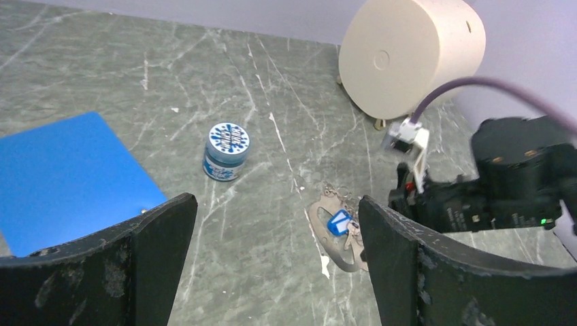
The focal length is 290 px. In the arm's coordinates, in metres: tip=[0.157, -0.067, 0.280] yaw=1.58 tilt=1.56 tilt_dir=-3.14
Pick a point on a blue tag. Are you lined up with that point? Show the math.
Blue tag: at (339, 221)
Going straight down, the gripper lands at: (207, 310)
Gap right in the picture ~ 0.186 m
Gap up in the picture ~ 0.147 m
Picture right, in the arm's axes = (cos(yaw), sin(yaw)) = (cos(1.58), sin(1.58)) = (-0.009, 1.000)
Picture up, in the arm's axes = (-sin(yaw), cos(yaw)) = (-1.000, -0.009)
Move = gap right * picture right + gap up * picture up = 0.186 * (-0.009, 1.000) + 0.147 * (-1.000, -0.009) = (-0.149, 0.185) m
Target = tip + move = (0.157, -0.067) + (-0.149, 0.185) = (0.008, 0.118) m
Length of the move = sqrt((-0.149)**2 + 0.185**2) = 0.238 m
Lined up (within 0.02 m)? 0.238 >= 0.02, so no
